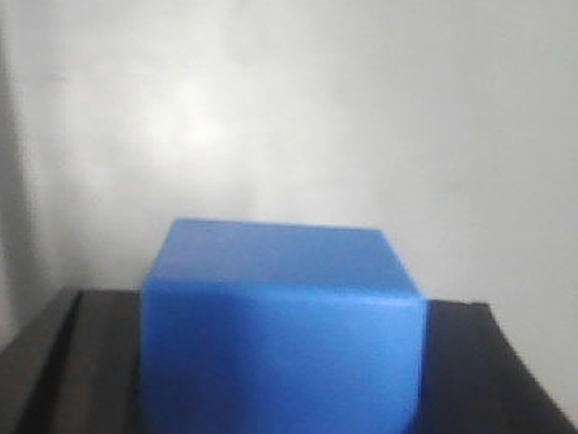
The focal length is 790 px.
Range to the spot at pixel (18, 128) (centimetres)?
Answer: 22 centimetres.
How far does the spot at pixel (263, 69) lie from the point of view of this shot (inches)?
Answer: 9 inches.
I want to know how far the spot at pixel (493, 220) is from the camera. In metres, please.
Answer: 0.25 metres.
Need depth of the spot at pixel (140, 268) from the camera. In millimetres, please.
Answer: 221 millimetres.
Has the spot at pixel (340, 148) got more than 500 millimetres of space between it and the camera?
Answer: No.
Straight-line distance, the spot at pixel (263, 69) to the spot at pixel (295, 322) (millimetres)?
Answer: 142 millimetres.
